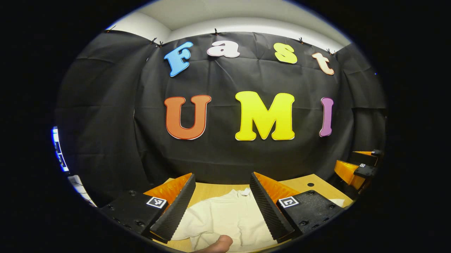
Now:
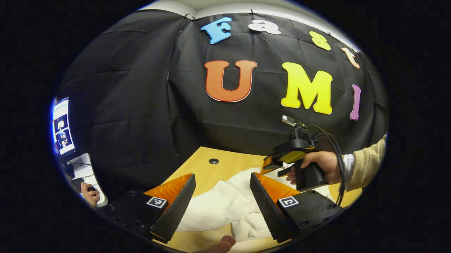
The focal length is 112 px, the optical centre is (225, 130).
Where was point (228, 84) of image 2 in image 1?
[185, 122]
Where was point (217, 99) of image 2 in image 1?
[177, 137]
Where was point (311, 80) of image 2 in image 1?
[268, 108]
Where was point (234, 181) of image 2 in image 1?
[193, 212]
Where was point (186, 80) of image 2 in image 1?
[149, 118]
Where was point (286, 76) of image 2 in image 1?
[240, 108]
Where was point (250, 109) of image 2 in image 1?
[206, 145]
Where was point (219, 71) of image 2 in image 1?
[176, 108]
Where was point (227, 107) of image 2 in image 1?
[186, 144]
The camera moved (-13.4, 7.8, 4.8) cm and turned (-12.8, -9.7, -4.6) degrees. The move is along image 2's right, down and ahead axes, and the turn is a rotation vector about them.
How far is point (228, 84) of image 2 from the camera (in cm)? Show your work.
Same point in image 1: (185, 122)
Lens distortion: too large to triangulate
Depth by eye: about 57.8 cm
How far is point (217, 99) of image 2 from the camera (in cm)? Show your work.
Same point in image 1: (177, 137)
Lens distortion: too large to triangulate
Depth by eye: about 61.6 cm
